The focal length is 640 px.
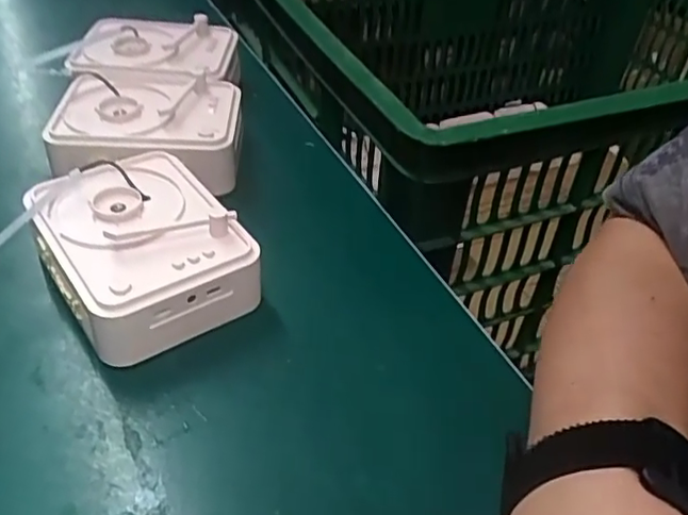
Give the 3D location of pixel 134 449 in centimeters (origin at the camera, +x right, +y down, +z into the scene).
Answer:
(-10.0, 9.2, 30.3)

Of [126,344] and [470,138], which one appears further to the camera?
[470,138]

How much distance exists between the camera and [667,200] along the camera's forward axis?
0.294m

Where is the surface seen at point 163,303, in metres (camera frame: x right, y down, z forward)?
(-0.093, 0.024, 0.326)

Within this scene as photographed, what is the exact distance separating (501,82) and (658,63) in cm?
22.6

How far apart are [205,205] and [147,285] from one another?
7.1cm

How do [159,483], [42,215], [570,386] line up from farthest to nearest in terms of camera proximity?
[42,215] > [159,483] > [570,386]

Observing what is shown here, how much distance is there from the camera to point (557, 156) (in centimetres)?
44.7

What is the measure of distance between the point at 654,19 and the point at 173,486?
0.941m

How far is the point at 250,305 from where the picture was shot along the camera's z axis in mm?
371

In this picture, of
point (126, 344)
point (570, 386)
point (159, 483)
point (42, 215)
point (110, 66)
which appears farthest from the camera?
point (110, 66)

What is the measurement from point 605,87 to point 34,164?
0.965m

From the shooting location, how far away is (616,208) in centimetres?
31.4

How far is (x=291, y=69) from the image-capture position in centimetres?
62.2

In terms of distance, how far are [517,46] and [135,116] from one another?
0.654 m

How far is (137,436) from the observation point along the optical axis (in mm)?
310

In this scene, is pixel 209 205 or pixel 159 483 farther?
pixel 209 205

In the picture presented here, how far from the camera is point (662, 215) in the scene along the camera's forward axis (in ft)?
0.966

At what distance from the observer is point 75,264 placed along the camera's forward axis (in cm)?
33.5

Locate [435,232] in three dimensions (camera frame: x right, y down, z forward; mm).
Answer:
(68, -19, 476)

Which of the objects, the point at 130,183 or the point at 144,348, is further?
the point at 130,183

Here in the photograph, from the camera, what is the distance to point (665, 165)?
303 mm

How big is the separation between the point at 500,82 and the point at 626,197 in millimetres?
750
